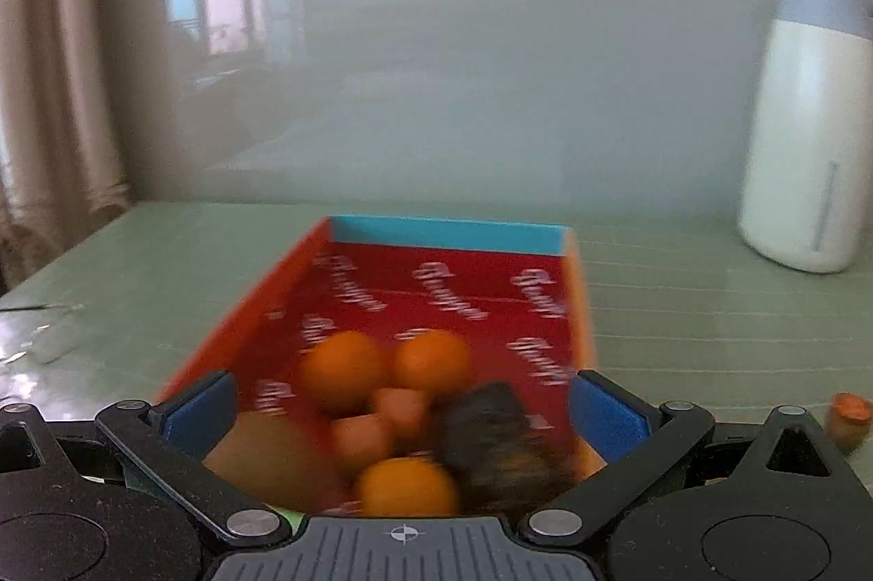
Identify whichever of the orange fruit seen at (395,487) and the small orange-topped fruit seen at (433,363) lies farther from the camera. The small orange-topped fruit
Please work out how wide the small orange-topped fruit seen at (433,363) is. 0.039m
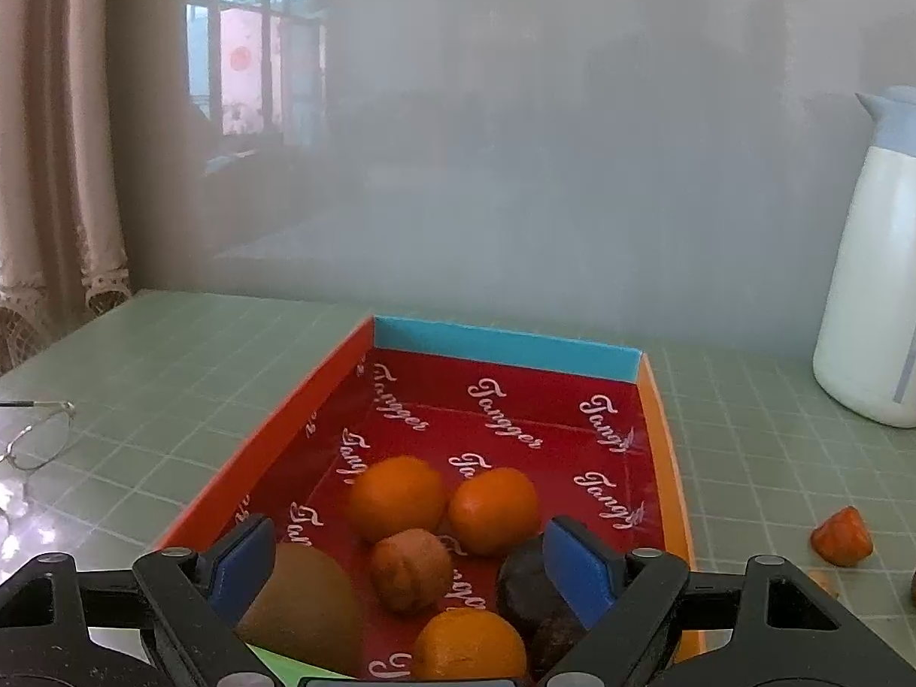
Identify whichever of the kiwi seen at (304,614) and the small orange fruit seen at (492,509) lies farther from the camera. The small orange fruit
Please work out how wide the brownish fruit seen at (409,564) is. 0.032m
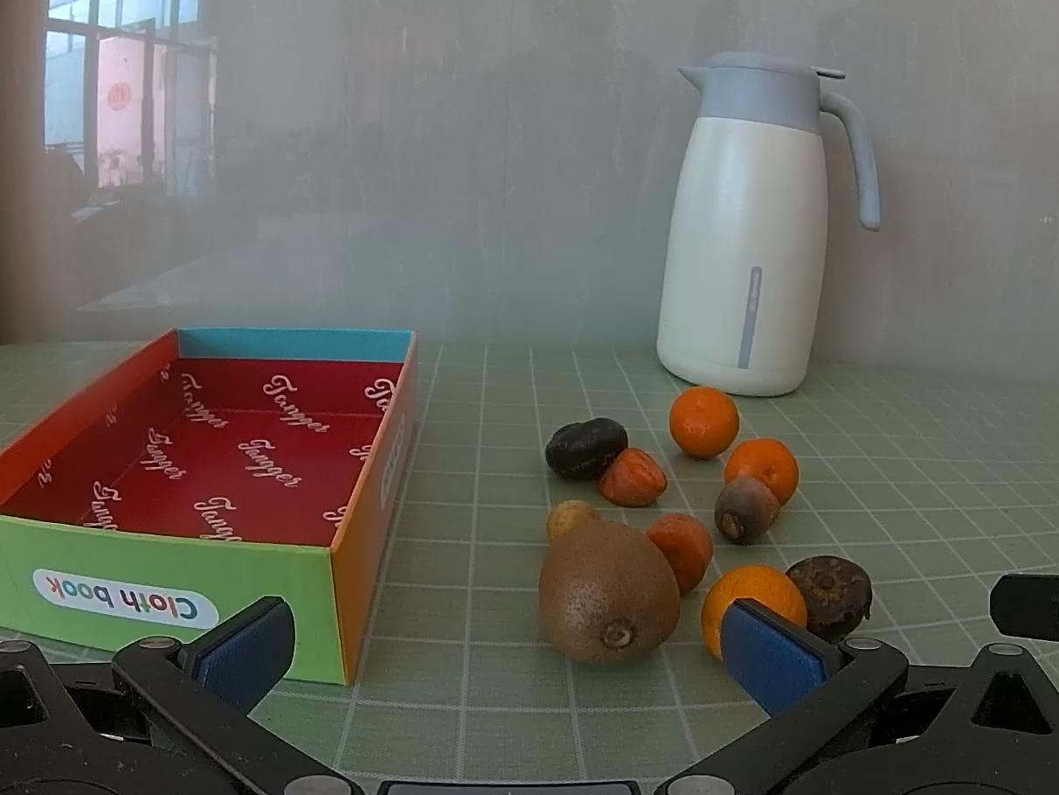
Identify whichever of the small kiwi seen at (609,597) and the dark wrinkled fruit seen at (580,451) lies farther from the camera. The dark wrinkled fruit
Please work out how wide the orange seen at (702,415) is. 0.043m
